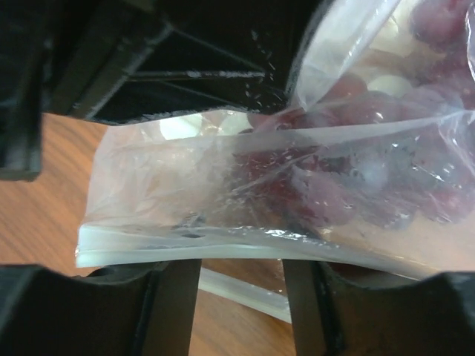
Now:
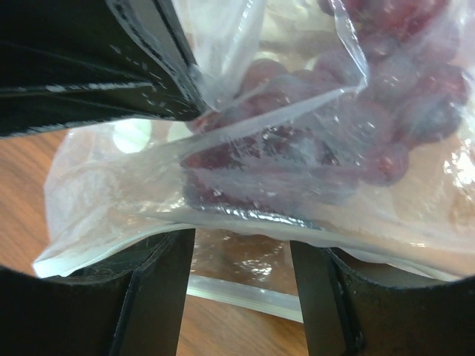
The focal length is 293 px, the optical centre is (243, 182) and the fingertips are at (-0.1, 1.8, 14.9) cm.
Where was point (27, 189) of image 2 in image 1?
[64, 190]
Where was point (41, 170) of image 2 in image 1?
[80, 171]
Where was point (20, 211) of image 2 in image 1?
[55, 211]
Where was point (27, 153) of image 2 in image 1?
[66, 153]
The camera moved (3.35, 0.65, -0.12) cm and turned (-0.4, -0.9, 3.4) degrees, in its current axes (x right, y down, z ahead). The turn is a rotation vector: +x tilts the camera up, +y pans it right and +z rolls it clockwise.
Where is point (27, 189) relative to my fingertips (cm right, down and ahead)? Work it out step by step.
In image 1: (64, 190)
Lens distortion: small
Corrected for the turn = (64, 190) rotated by (0.4, 0.9, -3.4) degrees = (71, 198)
Parallax in x = 71 − 27 = 44 px
Pixels from centre = 71 − 243 = -172 px
Depth = (focal length × move right − pixels from centre × move ahead) / parallax = (293 × 3.35 − (-172) × (-0.12)) / 44 = (981.55 − 20.64) / 44 = 960.91 / 44 = 21.8 cm
Right of the camera ≈ -16.3 cm
Down from the camera ≈ 0.5 cm
From the fingertips = (right, down, depth) − fingertips = (-16.3, 0.5, 21.8) − (-0.1, 1.8, 14.9) = (-16.2, -1.3, 6.9) cm
Between the fingers? no
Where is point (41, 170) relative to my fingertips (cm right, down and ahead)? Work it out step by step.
In image 1: (80, 171)
Lens distortion: small
Corrected for the turn = (80, 171) rotated by (0.4, 0.9, -3.4) degrees = (86, 179)
Parallax in x = 86 − 41 = 45 px
Pixels from centre = 86 − 243 = -157 px
Depth = (focal length × move right − pixels from centre × move ahead) / parallax = (293 × 3.35 − (-157) × (-0.12)) / 45 = (981.55 − 18.84) / 45 = 962.71 / 45 = 21.4 cm
Right of the camera = (x − centre x) × depth / focal length = (41 − 243) × 21.4 / 293 = -14.8 cm
Down from the camera = (y − centre y) × depth / focal length = (170 − 182) × 21.4 / 293 = -0.9 cm
From the fingertips = (right, down, depth) − fingertips = (-14.8, -0.9, 21.4) − (-0.1, 1.8, 14.9) = (-14.7, -2.7, 6.5) cm
Between the fingers? no
